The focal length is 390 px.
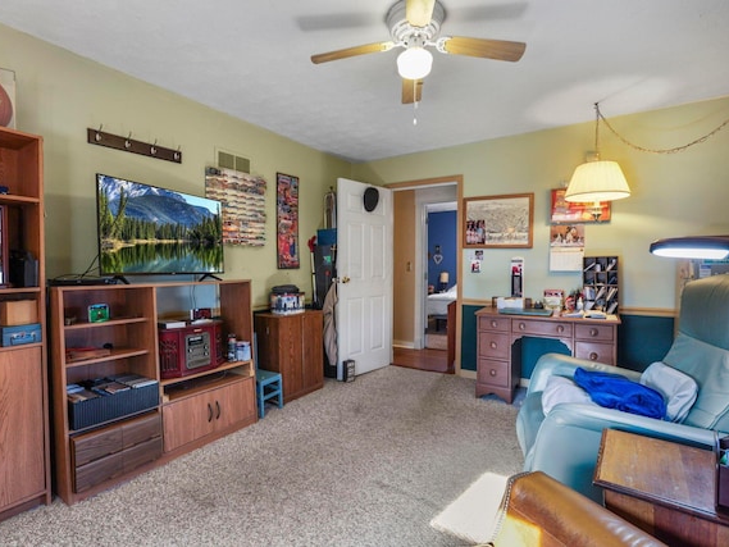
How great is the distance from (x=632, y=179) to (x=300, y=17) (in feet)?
9.96

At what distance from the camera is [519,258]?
12.8 feet

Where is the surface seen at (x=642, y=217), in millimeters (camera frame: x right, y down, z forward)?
(2367, -481, 3389)

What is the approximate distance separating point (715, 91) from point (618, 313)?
1803 millimetres

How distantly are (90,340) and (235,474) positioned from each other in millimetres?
1197

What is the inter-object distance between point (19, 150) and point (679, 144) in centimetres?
457

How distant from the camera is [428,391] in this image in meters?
3.70

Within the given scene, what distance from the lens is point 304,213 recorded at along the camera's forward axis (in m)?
4.14

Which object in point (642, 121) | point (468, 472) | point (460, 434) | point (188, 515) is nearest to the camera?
point (188, 515)

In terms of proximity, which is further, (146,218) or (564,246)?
(564,246)

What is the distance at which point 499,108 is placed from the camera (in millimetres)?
3206

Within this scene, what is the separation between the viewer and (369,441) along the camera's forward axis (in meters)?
2.64

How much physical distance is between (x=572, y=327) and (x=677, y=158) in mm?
1638

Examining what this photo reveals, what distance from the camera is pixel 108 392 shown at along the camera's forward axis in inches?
81.9

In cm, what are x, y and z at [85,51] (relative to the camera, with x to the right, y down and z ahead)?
(-168, -133, 226)

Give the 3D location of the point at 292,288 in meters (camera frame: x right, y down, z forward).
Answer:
(-0.68, 0.15, 3.63)

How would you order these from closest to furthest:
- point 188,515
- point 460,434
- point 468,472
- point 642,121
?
point 188,515, point 468,472, point 460,434, point 642,121

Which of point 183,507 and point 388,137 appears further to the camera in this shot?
point 388,137

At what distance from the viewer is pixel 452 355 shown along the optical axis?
4.40 meters

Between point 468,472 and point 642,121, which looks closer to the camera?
point 468,472

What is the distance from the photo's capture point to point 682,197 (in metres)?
3.26

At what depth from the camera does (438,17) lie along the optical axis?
1976 mm

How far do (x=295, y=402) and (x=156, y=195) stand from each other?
2000 mm
